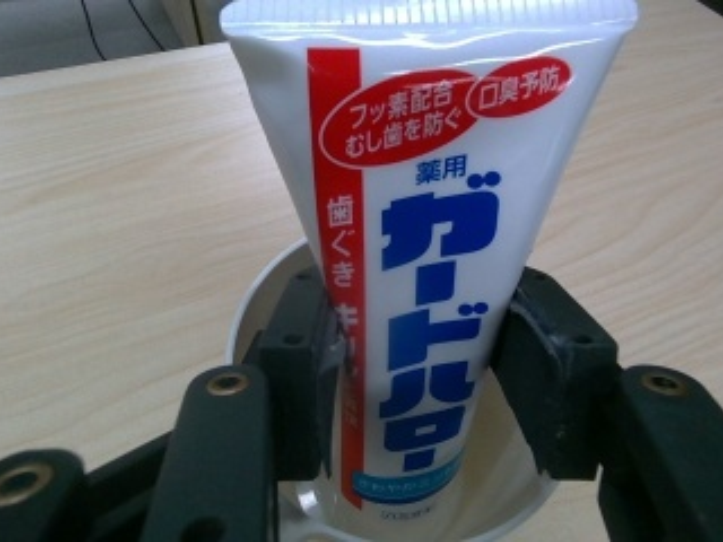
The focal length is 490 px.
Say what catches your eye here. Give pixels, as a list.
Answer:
- tube [423, 226]
- cup [260, 296]

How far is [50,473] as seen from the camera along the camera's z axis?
57 mm

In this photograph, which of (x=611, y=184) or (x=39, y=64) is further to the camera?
(x=39, y=64)

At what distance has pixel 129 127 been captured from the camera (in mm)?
283

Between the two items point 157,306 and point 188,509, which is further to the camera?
point 157,306

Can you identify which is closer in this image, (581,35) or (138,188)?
(581,35)

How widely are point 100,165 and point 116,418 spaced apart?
0.144 meters

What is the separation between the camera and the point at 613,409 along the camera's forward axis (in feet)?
0.231

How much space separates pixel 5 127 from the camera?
27.7cm

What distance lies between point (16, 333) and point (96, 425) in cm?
5.8

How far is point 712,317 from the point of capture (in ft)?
0.762

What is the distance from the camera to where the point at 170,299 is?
0.723 feet

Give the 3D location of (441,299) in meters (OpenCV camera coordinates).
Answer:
(0.013, 0.005, 0.080)

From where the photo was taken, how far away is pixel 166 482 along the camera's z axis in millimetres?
54

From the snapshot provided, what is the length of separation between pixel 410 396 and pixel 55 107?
0.983 ft

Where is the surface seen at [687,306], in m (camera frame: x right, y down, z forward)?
(0.159, 0.017, 0.235)

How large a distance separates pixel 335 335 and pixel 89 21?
1.617m

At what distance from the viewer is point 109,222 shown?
0.797ft
